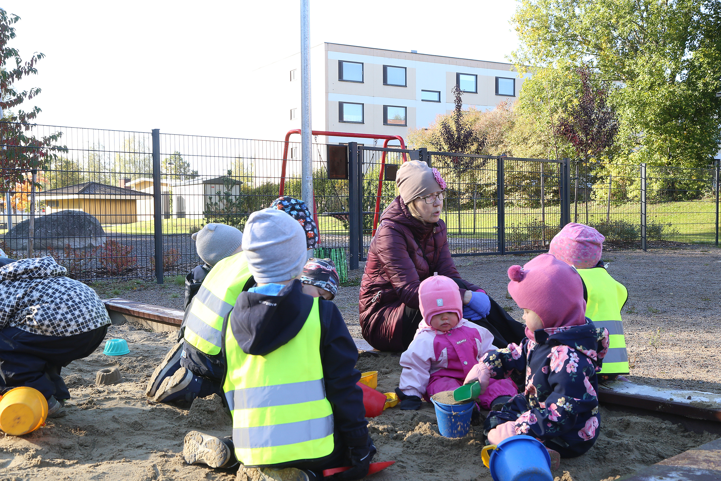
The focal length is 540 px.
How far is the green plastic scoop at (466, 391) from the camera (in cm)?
252.7
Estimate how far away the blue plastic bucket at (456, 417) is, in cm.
255.1
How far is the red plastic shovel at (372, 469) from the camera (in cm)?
215.0
